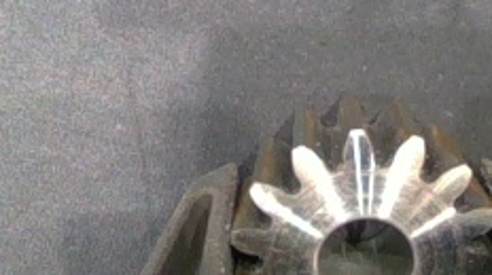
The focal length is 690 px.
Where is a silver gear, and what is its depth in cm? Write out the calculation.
Pixel: (365, 197)
Edge pixels: (243, 234), (465, 269)
Apparent size = √((465 − 243)² + (269 − 234)²) = 225 px
Actual size ≈ 3.5 cm
Depth = focal length × actual size ÷ apparent size = 690 × 3.5 ÷ 225 = 10.7 cm
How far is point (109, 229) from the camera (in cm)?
13.0
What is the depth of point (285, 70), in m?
0.117
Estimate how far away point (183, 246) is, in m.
0.102
